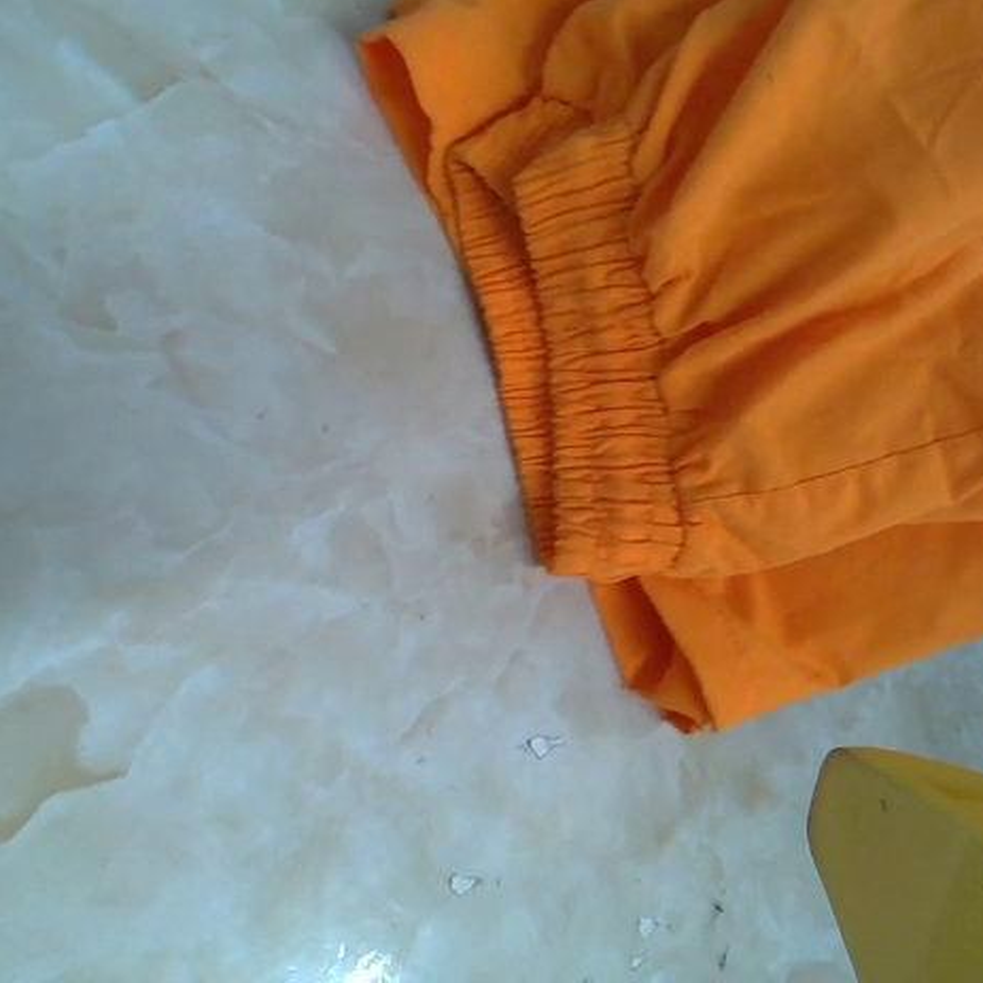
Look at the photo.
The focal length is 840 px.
The approach depth from the fingertips to the orange cloth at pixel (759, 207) is about eight inches.
Aiming the tool tip at the orange cloth without moving forward requires four inches to the right and one inch up.
